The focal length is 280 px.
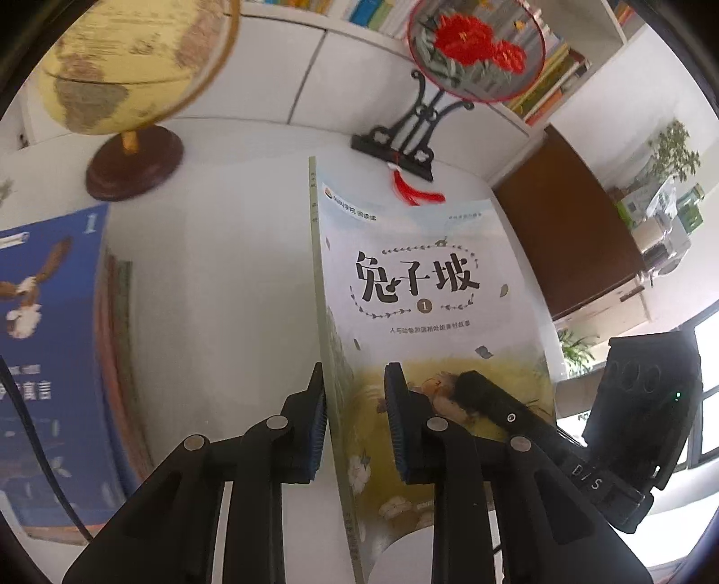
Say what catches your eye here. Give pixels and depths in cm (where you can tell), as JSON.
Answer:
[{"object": "blue book", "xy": [49, 342]}, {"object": "globe", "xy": [134, 63]}, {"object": "pale-covered book", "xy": [432, 315], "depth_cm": 16.6}, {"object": "fan stand", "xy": [409, 135], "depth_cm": 38.4}]

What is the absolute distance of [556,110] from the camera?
0.38m

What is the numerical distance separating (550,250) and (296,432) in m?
0.61

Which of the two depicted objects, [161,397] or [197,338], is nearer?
[161,397]

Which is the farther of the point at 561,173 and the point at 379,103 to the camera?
the point at 561,173

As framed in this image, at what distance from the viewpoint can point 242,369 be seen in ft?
0.68

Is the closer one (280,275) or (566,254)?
(280,275)

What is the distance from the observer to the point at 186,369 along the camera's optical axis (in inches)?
7.26

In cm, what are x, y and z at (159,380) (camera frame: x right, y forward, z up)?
(-15.5, 17.0, -6.4)

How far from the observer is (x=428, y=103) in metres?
0.34

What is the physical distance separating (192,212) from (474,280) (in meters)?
0.27

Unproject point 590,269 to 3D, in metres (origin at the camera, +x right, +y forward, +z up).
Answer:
(0.458, 0.399, 0.059)

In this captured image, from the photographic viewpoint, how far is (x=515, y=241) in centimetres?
51.9

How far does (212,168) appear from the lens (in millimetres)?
272

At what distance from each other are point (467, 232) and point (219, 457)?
0.650ft

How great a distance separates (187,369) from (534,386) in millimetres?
253

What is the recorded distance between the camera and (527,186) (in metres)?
0.52

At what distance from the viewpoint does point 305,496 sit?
0.593ft
